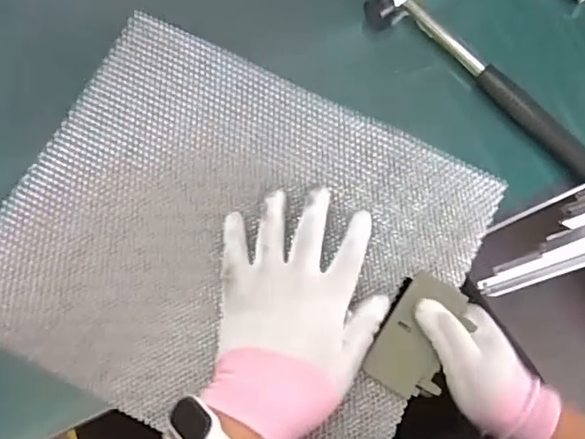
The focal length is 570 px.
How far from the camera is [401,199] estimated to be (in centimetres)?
44.3

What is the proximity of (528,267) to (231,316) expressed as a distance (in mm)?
421

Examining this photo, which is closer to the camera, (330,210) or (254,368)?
(254,368)

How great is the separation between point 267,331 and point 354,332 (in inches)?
2.37

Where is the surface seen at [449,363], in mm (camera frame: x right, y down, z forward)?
(110, 101, 390)

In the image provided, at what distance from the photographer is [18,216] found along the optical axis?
444 millimetres

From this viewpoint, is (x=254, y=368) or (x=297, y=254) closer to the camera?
(x=254, y=368)

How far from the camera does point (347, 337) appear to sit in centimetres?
38.8

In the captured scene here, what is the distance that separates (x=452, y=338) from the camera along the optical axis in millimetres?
387

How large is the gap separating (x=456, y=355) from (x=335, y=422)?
99mm

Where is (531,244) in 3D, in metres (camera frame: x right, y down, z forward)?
(0.276, 0.029, 0.635)

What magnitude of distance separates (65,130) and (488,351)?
359mm

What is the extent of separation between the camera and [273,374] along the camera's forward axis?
0.368 m

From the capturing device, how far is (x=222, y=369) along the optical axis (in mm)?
379

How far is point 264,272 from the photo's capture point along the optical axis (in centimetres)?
39.8

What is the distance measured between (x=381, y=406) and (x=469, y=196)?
172mm

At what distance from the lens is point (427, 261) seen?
0.425m

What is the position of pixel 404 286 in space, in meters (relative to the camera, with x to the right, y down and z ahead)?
(0.084, 0.050, 0.420)

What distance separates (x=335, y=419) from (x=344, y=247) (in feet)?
0.404

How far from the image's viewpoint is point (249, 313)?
1.281ft

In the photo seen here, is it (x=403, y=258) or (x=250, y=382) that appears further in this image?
(x=403, y=258)
